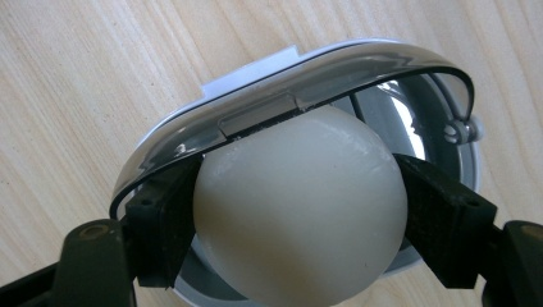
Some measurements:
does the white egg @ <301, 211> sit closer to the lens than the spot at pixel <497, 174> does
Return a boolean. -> true
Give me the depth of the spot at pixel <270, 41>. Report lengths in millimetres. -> 136 millimetres
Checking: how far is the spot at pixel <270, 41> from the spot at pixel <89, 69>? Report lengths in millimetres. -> 95 millimetres
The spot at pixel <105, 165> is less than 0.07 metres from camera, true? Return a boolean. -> false
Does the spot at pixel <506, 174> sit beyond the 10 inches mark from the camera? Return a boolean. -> false
